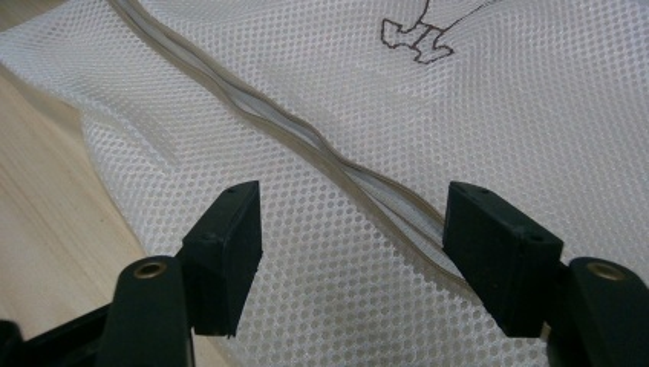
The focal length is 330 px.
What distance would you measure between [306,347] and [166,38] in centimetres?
17.8

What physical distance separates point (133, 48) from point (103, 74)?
0.023 metres

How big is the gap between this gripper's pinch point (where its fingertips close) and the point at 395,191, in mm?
35

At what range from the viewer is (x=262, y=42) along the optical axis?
0.592ft

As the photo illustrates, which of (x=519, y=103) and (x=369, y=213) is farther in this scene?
(x=519, y=103)

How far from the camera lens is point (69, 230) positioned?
147 millimetres

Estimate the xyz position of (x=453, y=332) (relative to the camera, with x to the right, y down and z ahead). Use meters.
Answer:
(0.045, 0.052, 0.114)

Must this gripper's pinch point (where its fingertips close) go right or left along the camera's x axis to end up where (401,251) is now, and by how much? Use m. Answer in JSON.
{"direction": "right", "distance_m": 0.021}

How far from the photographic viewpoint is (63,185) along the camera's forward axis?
0.516 feet

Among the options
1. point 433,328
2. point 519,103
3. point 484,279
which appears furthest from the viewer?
point 519,103

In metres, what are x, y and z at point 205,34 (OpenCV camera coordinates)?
(-0.064, -0.081, 0.181)

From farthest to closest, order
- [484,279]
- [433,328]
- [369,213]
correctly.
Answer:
1. [369,213]
2. [433,328]
3. [484,279]

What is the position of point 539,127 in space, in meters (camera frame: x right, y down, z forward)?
(0.099, -0.026, 0.152)

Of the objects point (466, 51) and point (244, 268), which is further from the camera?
point (466, 51)

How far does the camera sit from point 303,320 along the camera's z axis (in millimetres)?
119

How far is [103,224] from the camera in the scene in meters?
0.147

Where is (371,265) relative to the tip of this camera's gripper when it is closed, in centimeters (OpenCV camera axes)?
(0.9, 2.5, 1.4)

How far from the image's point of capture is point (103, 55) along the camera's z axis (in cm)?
18.8

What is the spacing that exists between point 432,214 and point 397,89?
70 mm

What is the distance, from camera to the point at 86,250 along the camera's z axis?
14.2 cm

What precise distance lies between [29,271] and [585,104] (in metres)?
0.258

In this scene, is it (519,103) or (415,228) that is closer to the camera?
(415,228)

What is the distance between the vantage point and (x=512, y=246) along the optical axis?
6.9cm

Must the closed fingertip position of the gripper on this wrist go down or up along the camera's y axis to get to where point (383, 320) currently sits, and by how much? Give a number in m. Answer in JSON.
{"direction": "down", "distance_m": 0.042}

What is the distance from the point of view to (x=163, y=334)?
50 millimetres

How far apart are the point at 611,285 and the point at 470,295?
0.064 metres

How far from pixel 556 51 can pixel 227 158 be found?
0.174 metres
